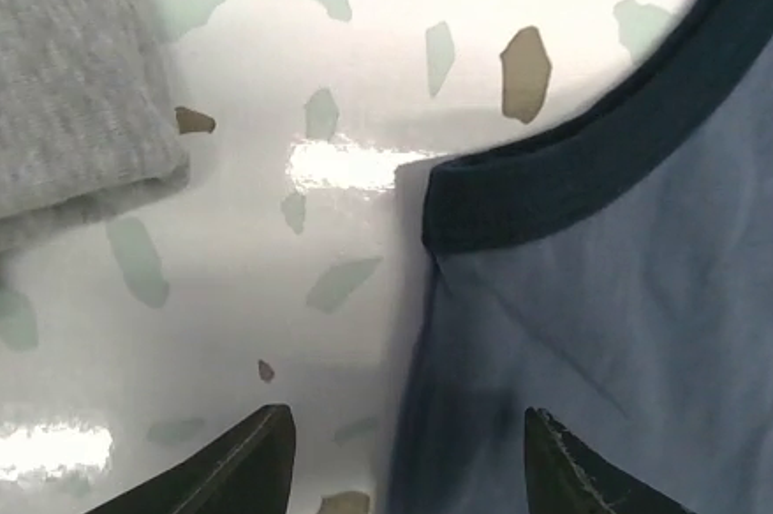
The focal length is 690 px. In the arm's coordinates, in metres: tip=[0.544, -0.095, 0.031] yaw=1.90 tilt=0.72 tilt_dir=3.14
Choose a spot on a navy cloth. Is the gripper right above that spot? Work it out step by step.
Navy cloth: pixel (733, 270)
Where the gripper would land: (393, 402)
Gap right in the picture ~ 0.092 m
Gap up in the picture ~ 0.029 m
Picture right, in the arm's axes = (cos(yaw), sin(yaw)) = (cos(1.90), sin(1.90)) = (-0.323, 0.946)
Picture up, in the arm's axes = (-sin(yaw), cos(yaw)) = (-0.946, -0.323)
Move = gap right * picture right + gap up * picture up = 0.092 * (-0.323, 0.946) + 0.029 * (-0.946, -0.323) = (-0.057, 0.078) m
Target = tip + move = (0.544, -0.095) + (-0.057, 0.078) = (0.487, -0.017) m
Distance to move = sqrt((-0.057)**2 + 0.078**2) = 0.097 m
Lined up (within 0.02 m)? 0.097 >= 0.02, so no
